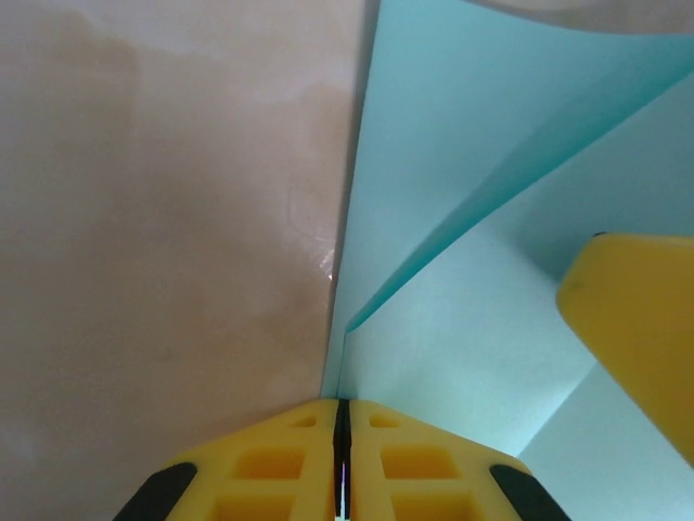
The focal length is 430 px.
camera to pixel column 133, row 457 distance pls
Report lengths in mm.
Roughly 76 millimetres from the viewpoint.
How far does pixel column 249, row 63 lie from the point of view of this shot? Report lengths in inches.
Maybe 2.4 inches.
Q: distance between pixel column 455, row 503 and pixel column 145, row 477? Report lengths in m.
Approximately 0.056 metres.
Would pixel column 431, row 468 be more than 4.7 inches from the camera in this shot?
no
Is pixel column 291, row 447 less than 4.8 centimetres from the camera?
no
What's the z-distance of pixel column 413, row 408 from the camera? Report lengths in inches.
The depth is 4.0 inches.
